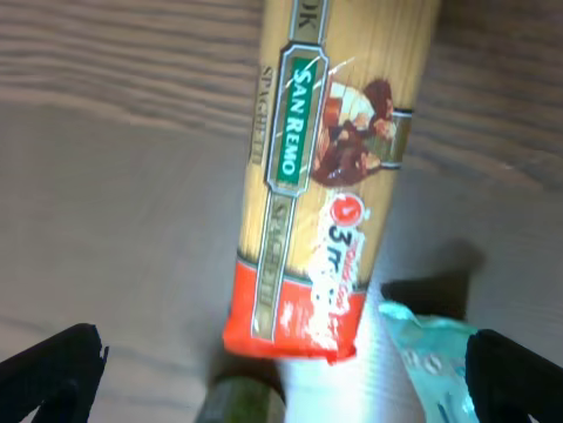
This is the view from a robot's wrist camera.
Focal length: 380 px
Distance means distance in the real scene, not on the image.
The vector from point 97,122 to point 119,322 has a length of 15.8 centimetres.
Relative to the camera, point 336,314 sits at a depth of 23.4 centimetres.
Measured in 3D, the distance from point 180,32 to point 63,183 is 13.8 centimetres.
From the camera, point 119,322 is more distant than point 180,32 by 8.0 centimetres.
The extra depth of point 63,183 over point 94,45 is 3.6 centimetres.
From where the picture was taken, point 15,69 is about 25.3 centimetres away.
